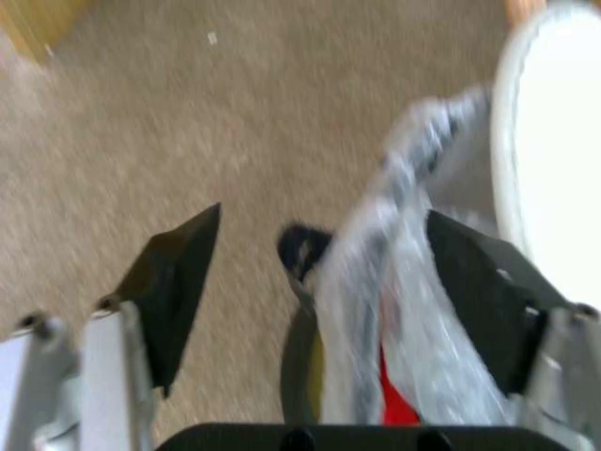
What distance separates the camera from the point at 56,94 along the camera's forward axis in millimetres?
387

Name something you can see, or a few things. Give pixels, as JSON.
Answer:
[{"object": "crinkled clear bag", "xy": [400, 188]}]

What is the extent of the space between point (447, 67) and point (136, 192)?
0.541 metres

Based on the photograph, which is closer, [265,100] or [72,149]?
[72,149]

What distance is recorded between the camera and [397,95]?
1.681 feet

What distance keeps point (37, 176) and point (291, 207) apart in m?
0.306

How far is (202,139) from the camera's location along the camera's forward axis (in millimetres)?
420

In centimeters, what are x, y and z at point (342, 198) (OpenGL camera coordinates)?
(6.3, 3.0, -44.2)

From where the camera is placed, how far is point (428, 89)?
20.95 inches

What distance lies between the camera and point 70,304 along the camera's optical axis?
0.335 metres

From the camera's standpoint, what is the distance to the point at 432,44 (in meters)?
0.561

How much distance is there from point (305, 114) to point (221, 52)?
5.66 inches

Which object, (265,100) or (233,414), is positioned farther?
(265,100)

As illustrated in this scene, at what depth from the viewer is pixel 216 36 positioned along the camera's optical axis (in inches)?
18.24

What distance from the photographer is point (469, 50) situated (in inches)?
22.81

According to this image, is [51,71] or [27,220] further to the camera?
[51,71]

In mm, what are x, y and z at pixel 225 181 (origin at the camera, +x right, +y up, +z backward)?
(-99, 44, -412)

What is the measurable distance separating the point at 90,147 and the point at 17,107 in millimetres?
88
